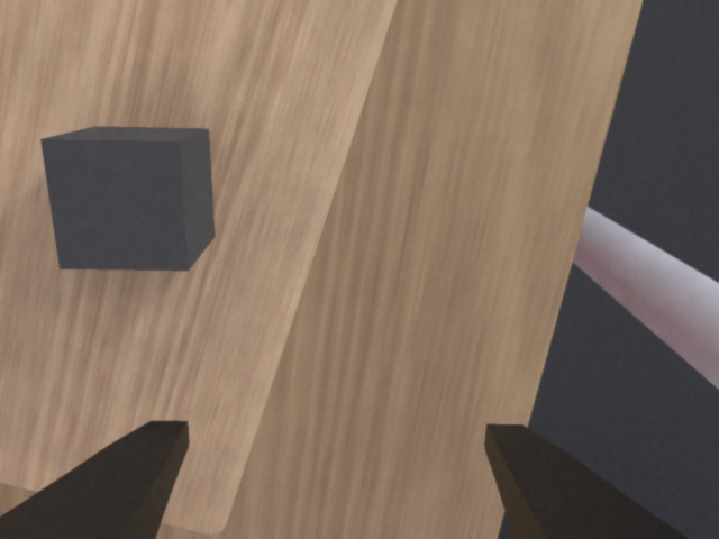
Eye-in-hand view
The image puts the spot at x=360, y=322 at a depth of 29.6 centimeters.
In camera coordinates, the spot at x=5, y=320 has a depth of 29.1 centimeters.
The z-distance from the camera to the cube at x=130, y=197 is 22.3 centimeters.
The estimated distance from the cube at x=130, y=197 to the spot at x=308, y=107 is 8.6 centimeters.
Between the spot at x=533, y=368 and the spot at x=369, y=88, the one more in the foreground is the spot at x=369, y=88.
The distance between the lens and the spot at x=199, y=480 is 32.3 centimeters.
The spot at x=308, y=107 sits 26.2 centimeters from the camera.
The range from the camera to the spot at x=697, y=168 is 122.8 centimeters.
